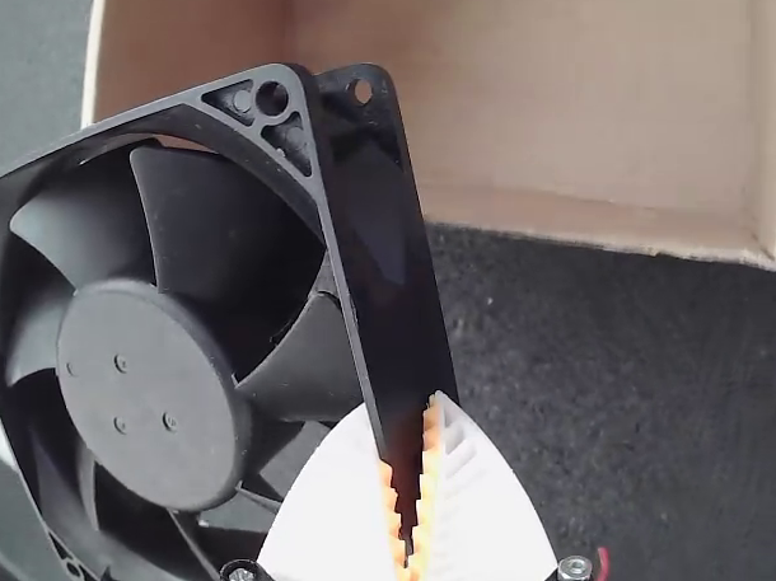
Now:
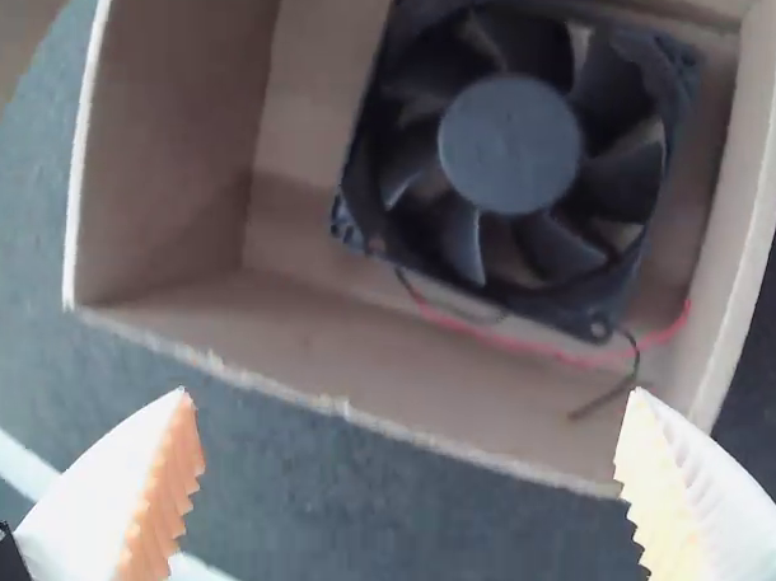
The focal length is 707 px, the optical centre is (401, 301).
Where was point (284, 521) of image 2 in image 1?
hidden
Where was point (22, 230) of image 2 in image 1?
hidden
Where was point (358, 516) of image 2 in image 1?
hidden
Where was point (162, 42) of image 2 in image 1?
out of view
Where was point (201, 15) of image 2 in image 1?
out of view
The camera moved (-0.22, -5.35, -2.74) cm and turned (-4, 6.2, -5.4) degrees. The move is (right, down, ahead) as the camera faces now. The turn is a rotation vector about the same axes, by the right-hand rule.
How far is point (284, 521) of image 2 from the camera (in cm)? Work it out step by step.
Same point in image 1: hidden, so can't triangulate
Estimated depth ≈ 28.4 cm
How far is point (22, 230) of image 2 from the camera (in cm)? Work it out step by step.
Same point in image 1: hidden, so can't triangulate
Estimated depth ≈ 31.3 cm
